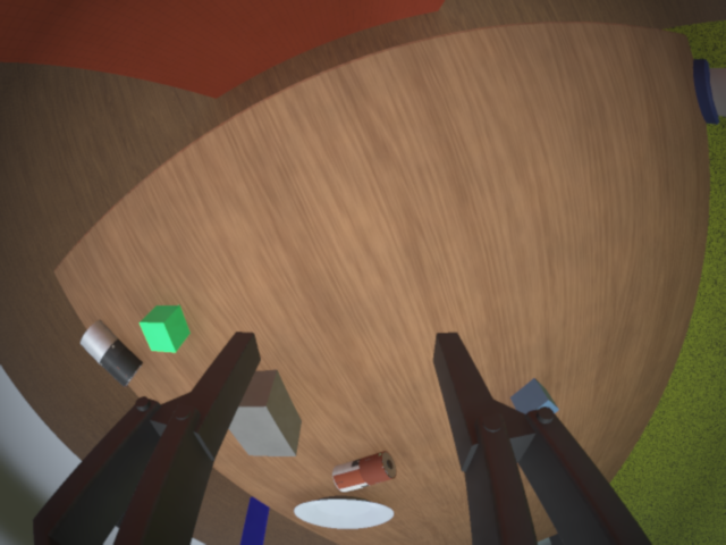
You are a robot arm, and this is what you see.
Input: how far apart the block at (267, 418) and the battery at (364, 471)
Give it in cm. Return JSON.
Output: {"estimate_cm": 13.3}
Input: Camera-to-block at (267, 418) range (cm)? Return JSON.
Output: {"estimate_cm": 18.9}
Input: Estimate the real-world distance between point (270, 376) and the plate at (344, 512). Give it in cm. Return JSON.
Output: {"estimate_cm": 32.0}
Input: the plate at (344, 512) or the battery at (364, 471) nearer to camera
Return JSON.
Output: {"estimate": "battery"}
Input: what is distance of point (454, 224) to the camera
Give it in cm. Return JSON.
Output: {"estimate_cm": 17.6}
